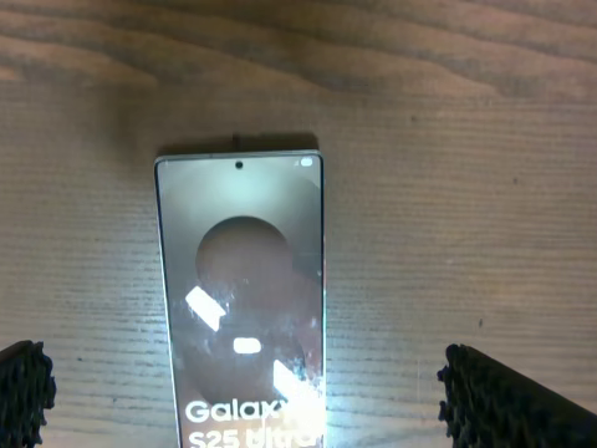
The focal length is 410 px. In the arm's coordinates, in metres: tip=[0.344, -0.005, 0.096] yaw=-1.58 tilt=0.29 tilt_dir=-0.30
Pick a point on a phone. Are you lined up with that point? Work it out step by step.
Phone: at (240, 199)
Where the gripper would land: (235, 258)
Error right in the image: about 0.002 m
Error up in the image: about 0.028 m
Image right, in the arm's axes = (cos(yaw), sin(yaw)) = (cos(-1.58), sin(-1.58)) = (-0.009, -1.000)
Image up, in the arm's axes = (-sin(yaw), cos(yaw)) = (1.000, -0.009)
Move = error right * image right + error up * image up = 0.002 * (-0.009, -1.000) + 0.028 * (1.000, -0.009) = (0.028, -0.002) m
Target = tip + move = (0.344, -0.005) + (0.028, -0.002) = (0.372, -0.007) m
Length of the move = sqrt(0.028^2 + (-0.002)^2) = 0.028 m
Lined up (within 0.02 m)? 0.028 >= 0.02, so no
